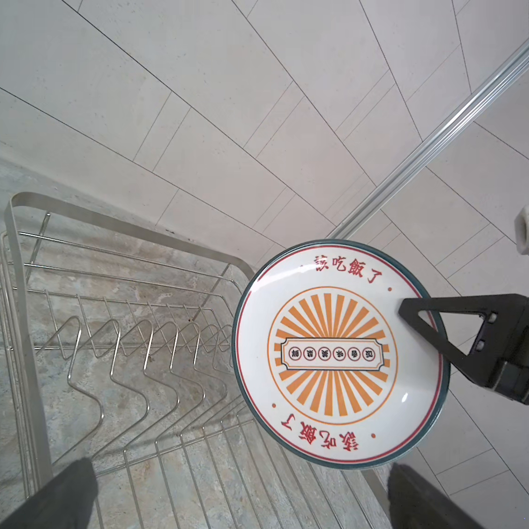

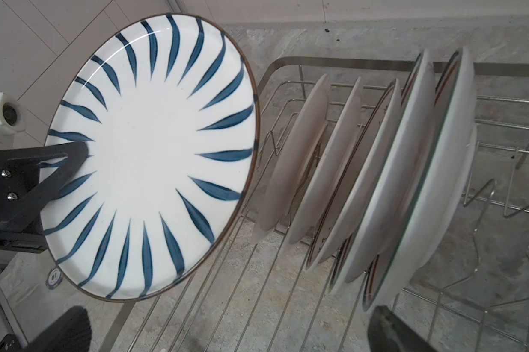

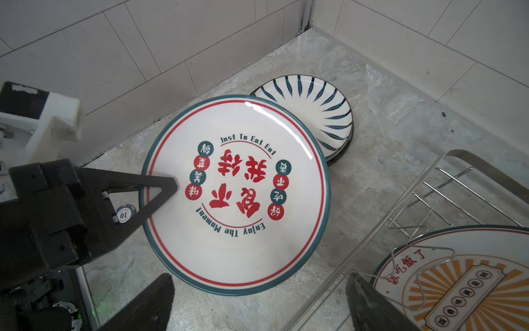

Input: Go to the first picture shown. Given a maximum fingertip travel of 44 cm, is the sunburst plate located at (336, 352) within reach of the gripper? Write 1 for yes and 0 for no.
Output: 1
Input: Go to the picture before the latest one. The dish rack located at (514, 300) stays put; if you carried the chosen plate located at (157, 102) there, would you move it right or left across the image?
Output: right
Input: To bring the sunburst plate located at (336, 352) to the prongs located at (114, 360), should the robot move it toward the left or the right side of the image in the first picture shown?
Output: left
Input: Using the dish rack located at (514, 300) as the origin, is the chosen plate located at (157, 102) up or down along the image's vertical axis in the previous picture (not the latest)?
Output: up
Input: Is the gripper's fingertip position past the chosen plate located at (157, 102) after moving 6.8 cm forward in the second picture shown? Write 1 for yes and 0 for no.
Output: 0
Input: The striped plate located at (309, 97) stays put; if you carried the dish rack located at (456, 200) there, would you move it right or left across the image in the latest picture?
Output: left
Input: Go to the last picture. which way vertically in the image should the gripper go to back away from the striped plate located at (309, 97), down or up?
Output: down
